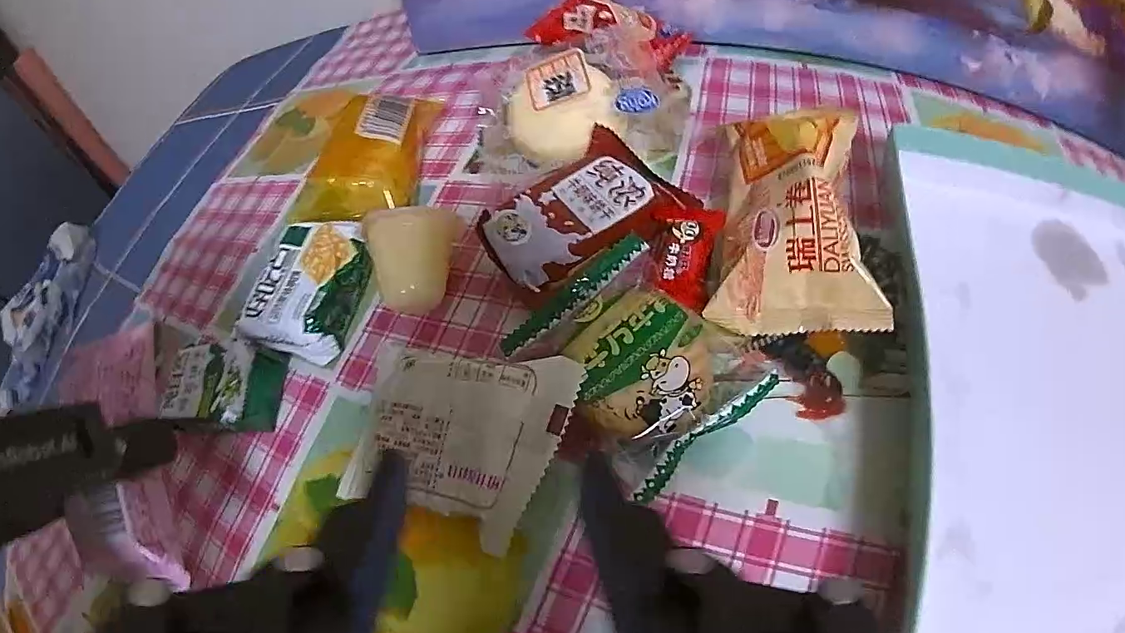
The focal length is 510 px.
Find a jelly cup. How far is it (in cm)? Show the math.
Position in the image: (409, 254)
Opposite edges: (410, 207), (427, 313)
Size in the image = √((427 - 410)² + (313 - 207)²) = 107 px
True size ≈ 4.5 cm
Depth = focal length · true size / size in the image = 510 · 4.5 / 107 = 21.4 cm
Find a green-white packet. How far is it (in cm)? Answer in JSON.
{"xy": [305, 290], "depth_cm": 22.4}
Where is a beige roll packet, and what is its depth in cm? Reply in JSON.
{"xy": [796, 234], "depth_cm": 14.2}
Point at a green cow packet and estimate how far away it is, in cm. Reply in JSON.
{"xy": [645, 373], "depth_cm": 15.4}
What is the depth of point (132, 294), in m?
0.355
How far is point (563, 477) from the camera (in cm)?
16.6
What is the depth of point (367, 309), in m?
0.241
